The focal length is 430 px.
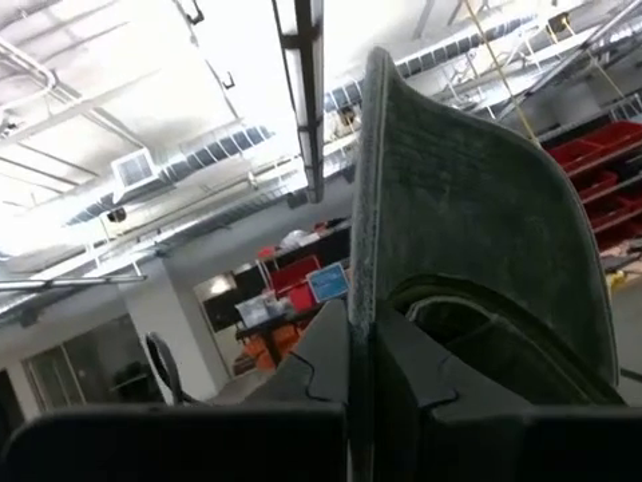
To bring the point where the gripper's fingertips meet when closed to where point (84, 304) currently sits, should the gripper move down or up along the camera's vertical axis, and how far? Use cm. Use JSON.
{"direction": "down", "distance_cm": 75.0}

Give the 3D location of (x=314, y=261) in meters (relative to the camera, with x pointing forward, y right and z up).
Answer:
(3.986, -0.058, -0.190)

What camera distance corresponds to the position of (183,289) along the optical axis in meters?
5.400

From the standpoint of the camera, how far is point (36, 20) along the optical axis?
7.466 feet

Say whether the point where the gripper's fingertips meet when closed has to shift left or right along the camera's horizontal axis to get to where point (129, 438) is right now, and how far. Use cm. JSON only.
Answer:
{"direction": "left", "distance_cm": 2.4}

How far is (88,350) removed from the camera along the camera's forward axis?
5.160 m

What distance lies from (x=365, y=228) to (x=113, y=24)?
9.703ft

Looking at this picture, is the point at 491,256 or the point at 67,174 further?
the point at 67,174

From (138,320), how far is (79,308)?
2.272 feet

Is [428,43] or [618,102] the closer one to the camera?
[428,43]

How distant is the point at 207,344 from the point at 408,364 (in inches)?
222.46

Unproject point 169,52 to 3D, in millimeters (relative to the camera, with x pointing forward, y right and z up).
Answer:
(2840, -1005, 1243)

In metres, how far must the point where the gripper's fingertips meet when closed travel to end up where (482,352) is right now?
0.071

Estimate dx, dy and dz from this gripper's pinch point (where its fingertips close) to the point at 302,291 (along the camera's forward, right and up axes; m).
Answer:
(2.056, -0.099, -0.230)

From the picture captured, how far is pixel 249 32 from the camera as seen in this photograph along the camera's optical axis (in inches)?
112.11

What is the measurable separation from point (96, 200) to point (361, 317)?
4352 millimetres

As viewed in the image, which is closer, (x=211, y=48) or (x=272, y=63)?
(x=211, y=48)

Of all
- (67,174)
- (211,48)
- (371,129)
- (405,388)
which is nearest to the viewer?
(405,388)

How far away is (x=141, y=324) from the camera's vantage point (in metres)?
5.342

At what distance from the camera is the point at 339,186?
5.382 m

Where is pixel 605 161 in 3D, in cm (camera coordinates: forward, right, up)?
(448.8, 291.0, 81.6)

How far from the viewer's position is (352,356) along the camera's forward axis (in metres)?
0.084

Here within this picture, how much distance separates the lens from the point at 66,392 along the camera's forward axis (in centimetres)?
504.4

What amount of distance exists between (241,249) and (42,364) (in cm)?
272.7

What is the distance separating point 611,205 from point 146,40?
4529 mm

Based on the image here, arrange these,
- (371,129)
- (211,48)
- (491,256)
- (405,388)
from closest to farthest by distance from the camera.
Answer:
(405,388) → (371,129) → (491,256) → (211,48)

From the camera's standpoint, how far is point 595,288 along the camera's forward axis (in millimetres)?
189
